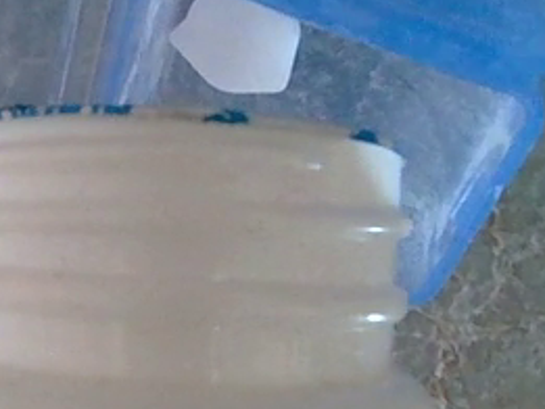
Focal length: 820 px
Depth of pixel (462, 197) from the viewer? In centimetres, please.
9.1
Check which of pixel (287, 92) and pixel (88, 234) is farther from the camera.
pixel (287, 92)
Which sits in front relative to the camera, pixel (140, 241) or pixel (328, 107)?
pixel (140, 241)
